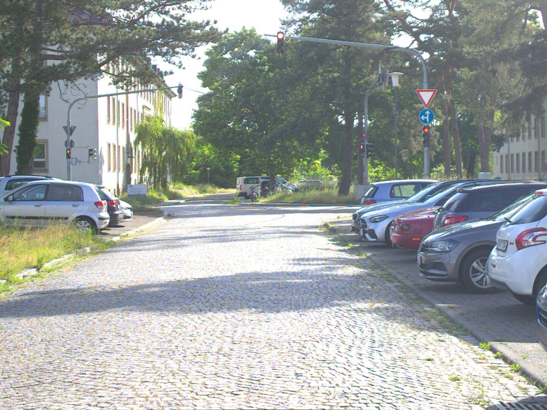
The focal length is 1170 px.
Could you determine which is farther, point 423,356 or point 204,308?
point 204,308

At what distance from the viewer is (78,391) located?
8.44 meters

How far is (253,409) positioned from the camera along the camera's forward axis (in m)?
7.94

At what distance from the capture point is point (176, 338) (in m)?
11.1

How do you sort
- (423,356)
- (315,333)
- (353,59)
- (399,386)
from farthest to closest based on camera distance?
1. (353,59)
2. (315,333)
3. (423,356)
4. (399,386)

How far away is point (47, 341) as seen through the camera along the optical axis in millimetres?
11057

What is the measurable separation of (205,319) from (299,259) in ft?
31.6

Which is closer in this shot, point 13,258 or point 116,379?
point 116,379

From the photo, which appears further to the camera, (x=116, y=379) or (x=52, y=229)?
(x=52, y=229)

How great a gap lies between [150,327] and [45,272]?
316 inches

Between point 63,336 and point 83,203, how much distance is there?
760 inches

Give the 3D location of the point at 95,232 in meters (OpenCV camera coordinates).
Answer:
(-4.17, 0.64, 27.40)

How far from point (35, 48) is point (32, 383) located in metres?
42.9

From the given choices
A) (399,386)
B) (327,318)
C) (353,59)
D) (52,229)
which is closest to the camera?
(399,386)

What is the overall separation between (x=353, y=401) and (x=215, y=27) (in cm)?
4214

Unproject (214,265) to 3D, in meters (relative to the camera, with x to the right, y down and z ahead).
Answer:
(-1.02, 1.04, 20.23)

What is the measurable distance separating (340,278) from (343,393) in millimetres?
9917

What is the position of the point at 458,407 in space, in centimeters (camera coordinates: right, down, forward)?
(130, 141, 826)

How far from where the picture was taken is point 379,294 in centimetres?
1593

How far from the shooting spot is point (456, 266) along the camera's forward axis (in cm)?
1585

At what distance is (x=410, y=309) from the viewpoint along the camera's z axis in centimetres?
1440

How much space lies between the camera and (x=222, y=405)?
793 cm

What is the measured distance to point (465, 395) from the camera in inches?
340
